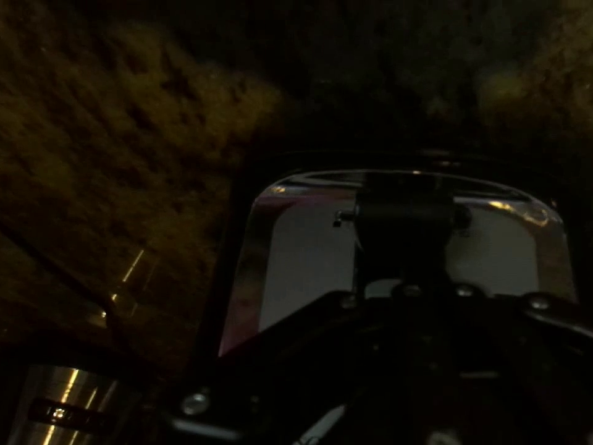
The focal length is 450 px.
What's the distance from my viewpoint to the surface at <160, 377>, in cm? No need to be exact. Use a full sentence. The surface at <160, 377> appears at a camera distance of 57 centimetres.
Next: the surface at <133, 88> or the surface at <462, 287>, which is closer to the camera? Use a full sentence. In the depth comparison of the surface at <133, 88> and the surface at <462, 287>, the closer one is the surface at <462, 287>.
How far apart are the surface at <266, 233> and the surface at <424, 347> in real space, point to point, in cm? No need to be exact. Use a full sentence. The surface at <424, 347> lies at a distance from the surface at <266, 233> of about 12 centimetres.
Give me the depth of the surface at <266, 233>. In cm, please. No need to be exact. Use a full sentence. The range from the camera to the surface at <266, 233> is 20 centimetres.
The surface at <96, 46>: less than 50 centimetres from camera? yes
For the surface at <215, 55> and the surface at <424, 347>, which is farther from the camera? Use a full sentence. Out of the surface at <215, 55> and the surface at <424, 347>, the one further from the camera is the surface at <215, 55>.
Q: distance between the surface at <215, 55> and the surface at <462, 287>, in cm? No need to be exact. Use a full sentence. From the surface at <215, 55> to the surface at <462, 287> it is 15 centimetres.
